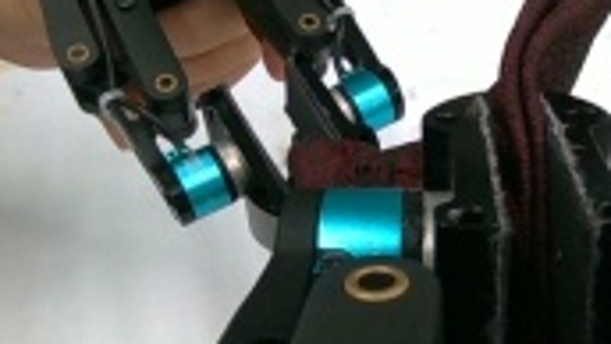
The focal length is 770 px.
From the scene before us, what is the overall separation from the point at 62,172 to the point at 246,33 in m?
0.240

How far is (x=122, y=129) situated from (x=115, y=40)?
0.074 feet

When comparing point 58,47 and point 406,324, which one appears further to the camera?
point 58,47

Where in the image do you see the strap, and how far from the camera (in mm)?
[527,239], 94 mm

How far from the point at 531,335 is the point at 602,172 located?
0.022 m

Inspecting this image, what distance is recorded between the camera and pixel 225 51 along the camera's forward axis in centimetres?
24.4

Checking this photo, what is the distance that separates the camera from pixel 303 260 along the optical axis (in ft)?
0.279

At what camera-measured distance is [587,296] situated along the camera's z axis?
0.079m

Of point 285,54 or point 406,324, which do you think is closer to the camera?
point 406,324

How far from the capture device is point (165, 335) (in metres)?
0.347

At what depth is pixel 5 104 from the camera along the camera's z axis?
0.513 meters

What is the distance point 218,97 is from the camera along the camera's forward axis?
18.5cm

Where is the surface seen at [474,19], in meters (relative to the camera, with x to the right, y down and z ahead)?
(0.118, -0.107, 0.525)

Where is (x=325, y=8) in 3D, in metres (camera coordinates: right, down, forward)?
(0.005, -0.042, 0.199)

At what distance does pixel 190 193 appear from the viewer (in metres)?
0.175

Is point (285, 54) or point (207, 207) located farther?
point (285, 54)

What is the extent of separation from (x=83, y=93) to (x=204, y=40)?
1.96 inches

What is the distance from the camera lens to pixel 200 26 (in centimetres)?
23.1
